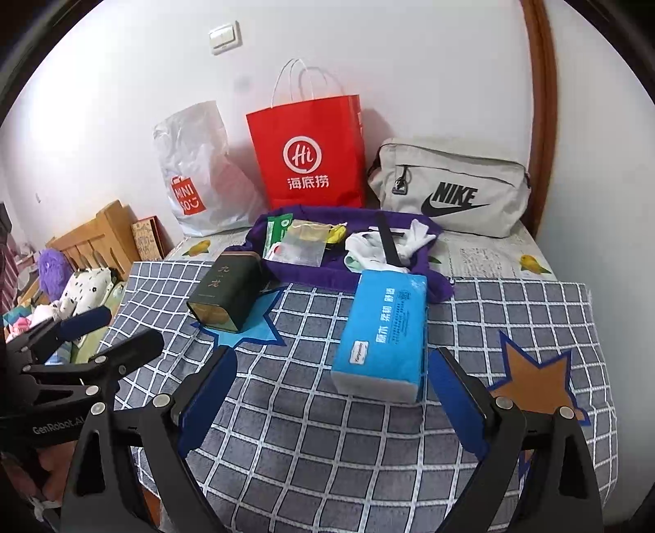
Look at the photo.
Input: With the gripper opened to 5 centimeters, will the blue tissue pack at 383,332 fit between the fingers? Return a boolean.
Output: False
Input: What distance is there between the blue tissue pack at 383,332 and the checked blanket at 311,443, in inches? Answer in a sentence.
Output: The straight-line distance between the blue tissue pack at 383,332 and the checked blanket at 311,443 is 5.6 inches.
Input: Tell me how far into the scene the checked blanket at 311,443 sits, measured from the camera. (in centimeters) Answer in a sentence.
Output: The z-distance from the camera to the checked blanket at 311,443 is 22.5 centimeters.
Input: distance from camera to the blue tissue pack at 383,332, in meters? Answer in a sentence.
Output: The blue tissue pack at 383,332 lies at roughly 0.254 meters from the camera.
